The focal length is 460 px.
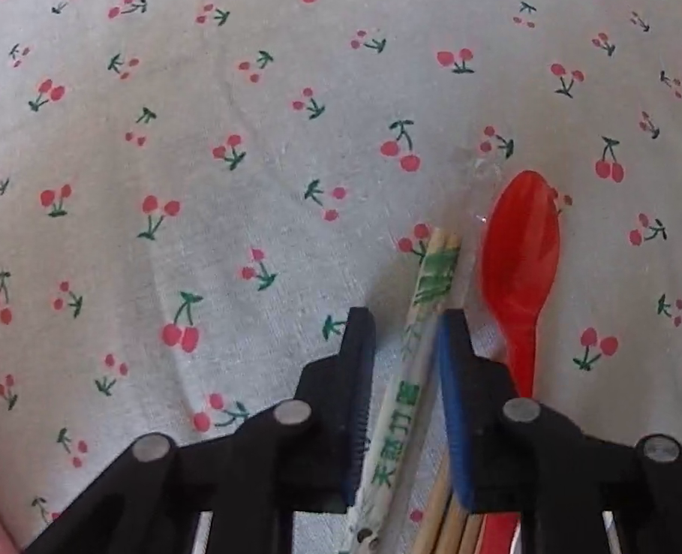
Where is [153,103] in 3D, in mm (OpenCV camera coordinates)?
(-66, -56, 141)

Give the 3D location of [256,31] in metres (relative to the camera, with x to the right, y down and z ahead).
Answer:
(-0.032, -0.085, 0.145)

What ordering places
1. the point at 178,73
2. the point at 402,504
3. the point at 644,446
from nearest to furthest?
the point at 644,446
the point at 402,504
the point at 178,73

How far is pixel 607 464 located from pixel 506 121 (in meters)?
0.115

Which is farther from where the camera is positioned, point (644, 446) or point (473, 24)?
point (473, 24)

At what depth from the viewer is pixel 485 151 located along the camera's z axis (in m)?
0.139

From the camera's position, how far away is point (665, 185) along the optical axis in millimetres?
136

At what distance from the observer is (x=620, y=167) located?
137mm

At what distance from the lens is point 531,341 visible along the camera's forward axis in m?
0.124

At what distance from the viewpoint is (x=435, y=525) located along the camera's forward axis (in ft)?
0.387

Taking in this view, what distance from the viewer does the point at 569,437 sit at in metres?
0.069

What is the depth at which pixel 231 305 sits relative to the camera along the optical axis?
132 millimetres

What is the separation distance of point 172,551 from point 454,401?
5.9 cm

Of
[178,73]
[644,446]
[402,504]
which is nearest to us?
[644,446]

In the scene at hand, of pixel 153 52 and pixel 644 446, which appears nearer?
pixel 644 446

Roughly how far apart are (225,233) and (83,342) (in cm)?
5.9

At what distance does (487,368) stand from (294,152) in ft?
0.284

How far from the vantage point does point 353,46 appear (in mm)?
145

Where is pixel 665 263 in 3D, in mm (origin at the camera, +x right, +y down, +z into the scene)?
(111, -1, 131)

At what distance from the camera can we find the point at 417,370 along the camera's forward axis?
0.414 feet

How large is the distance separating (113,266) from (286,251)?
0.056 meters

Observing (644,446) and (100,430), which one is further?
(100,430)

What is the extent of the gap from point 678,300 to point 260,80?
6.43 inches
